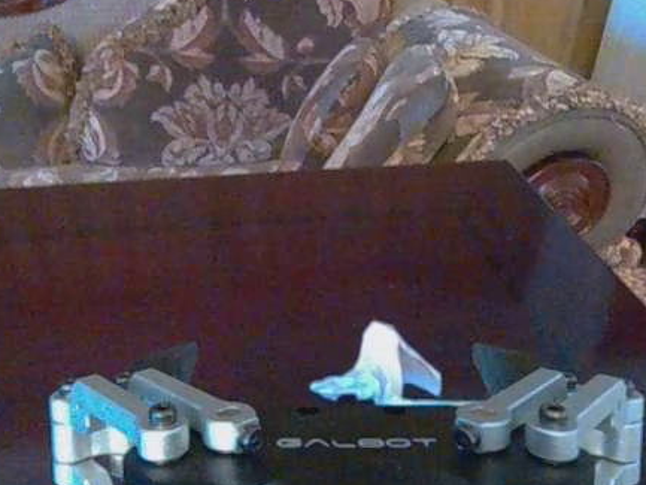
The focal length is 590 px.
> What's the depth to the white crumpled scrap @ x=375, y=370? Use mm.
Depth: 258 millimeters.
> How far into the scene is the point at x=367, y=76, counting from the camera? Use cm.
That's 100.5 centimeters.
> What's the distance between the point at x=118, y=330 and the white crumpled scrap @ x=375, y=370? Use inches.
Somewhere around 5.5 inches.
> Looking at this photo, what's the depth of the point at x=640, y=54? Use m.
It's 1.702 meters away.
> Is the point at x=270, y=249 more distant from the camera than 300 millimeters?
yes
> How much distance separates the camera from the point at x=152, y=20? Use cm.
Its depth is about 124.1 centimeters.
